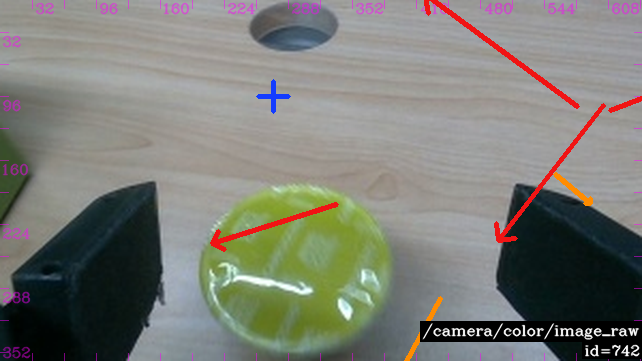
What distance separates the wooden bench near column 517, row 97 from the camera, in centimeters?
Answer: Along the camera's viewing axis, the wooden bench near column 517, row 97 is 21.7cm out.
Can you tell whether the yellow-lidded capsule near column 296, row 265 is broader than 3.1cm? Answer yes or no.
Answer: yes
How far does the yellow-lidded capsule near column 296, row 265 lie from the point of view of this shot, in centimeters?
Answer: The yellow-lidded capsule near column 296, row 265 has a depth from the camera of 12.4cm.
